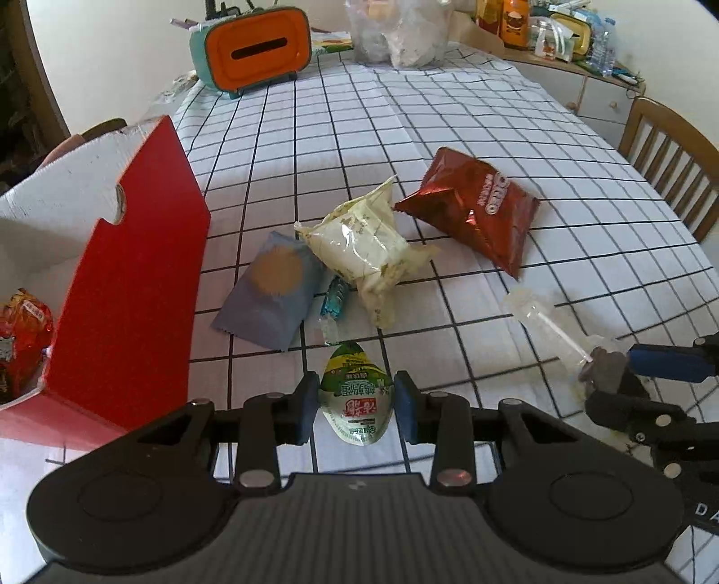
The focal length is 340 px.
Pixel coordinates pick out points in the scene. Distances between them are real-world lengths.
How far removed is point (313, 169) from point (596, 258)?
28.2 centimetres

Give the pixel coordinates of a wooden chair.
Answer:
(673, 157)

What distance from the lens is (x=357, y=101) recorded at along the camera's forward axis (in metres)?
0.428

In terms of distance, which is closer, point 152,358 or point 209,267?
point 152,358

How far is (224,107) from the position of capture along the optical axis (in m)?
0.464

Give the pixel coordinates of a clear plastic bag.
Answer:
(400, 32)

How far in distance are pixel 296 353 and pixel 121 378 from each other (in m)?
0.106

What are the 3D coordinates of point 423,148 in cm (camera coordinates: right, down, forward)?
(7.5, -16.6, 33.8)

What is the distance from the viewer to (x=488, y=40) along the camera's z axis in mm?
584

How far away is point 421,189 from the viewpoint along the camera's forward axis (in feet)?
0.762

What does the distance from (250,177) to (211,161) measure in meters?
0.078

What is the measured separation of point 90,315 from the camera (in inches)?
4.30

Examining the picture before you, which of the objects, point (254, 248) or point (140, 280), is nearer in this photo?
point (140, 280)

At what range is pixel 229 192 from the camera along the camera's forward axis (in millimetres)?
307

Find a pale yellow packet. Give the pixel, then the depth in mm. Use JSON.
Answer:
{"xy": [363, 251], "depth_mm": 188}

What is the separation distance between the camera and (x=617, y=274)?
0.740 feet

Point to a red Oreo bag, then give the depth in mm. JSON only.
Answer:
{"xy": [472, 211], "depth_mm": 221}

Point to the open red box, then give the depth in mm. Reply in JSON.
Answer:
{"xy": [126, 287], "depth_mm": 140}

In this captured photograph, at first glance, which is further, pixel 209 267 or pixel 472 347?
pixel 209 267

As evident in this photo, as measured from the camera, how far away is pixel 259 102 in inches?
17.97

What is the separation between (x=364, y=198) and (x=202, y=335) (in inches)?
5.53

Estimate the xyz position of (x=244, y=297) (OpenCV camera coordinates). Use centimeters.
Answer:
(-7.5, -0.1, 21.8)

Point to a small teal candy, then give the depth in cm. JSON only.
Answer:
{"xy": [334, 303], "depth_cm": 20.9}
